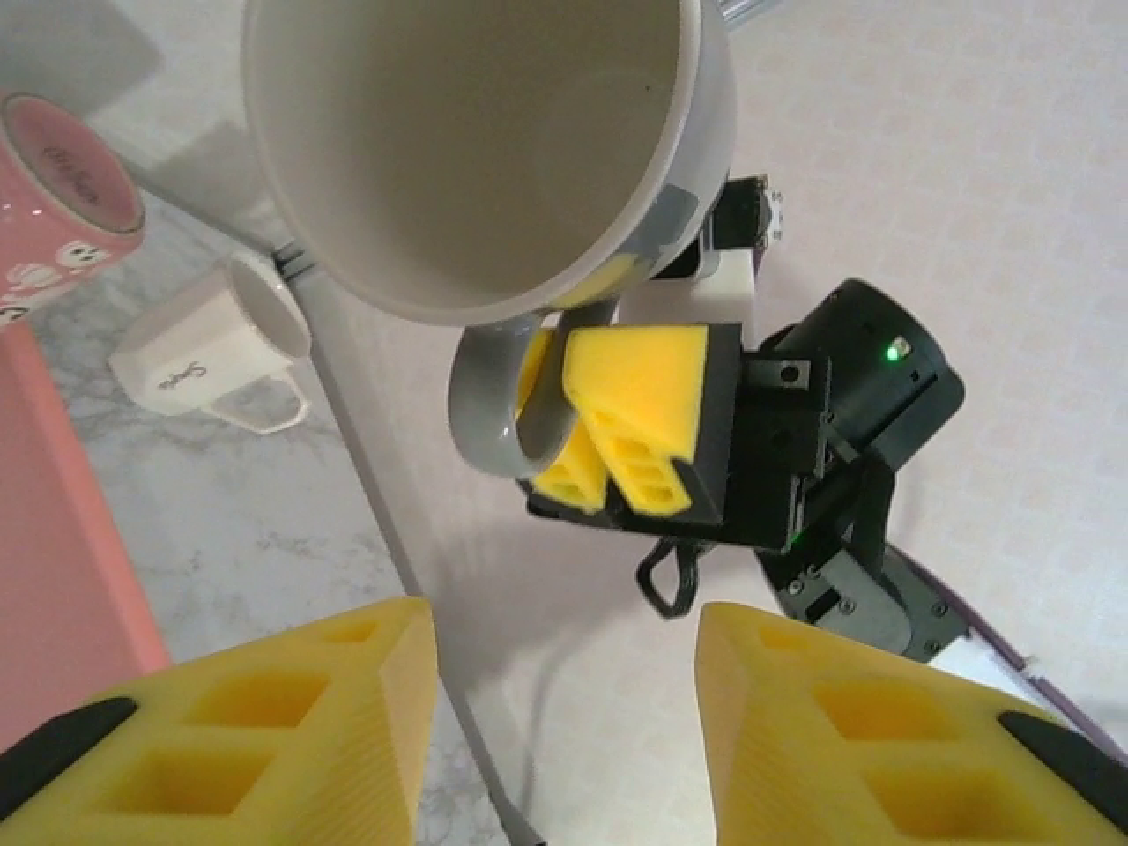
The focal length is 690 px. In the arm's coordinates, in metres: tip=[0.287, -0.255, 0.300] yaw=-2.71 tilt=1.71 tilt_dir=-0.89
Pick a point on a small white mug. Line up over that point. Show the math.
Small white mug: at (212, 344)
Where the gripper would land: left of the image
Error right in the image ≈ -0.113 m (as if seen from straight overhead; perspective puts the point's pixel right of the landing spot)
Error up in the image ≈ 0.348 m
Image right, in the arm's axes = (cos(yaw), sin(yaw)) = (cos(-2.71), sin(-2.71)) = (-0.908, -0.418)
Image up, in the arm's axes = (-sin(yaw), cos(yaw)) = (0.418, -0.908)
Move = error right × image right + error up × image up = -0.113 × (-0.908, -0.418) + 0.348 × (0.418, -0.908) = (0.248, -0.269) m
New position = tip + move = (0.287, -0.255) + (0.248, -0.269) = (0.535, -0.524) m
Length of the move = √(0.248² + (-0.269)²) = 0.366 m
Already lined up (within 0.02 m)? 0.366 ≥ 0.02, so no
